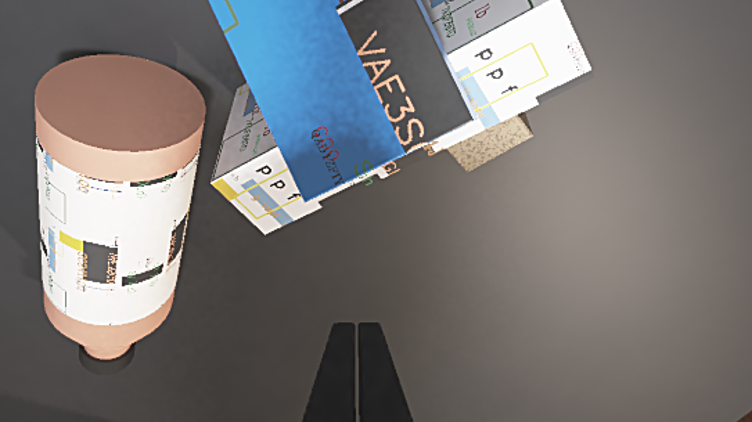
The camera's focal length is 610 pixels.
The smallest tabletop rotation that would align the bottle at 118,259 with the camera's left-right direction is 72 deg.
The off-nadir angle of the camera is 44 deg.
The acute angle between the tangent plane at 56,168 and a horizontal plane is 32 deg.
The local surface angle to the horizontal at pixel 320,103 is 37 deg.
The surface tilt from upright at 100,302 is 84 deg.
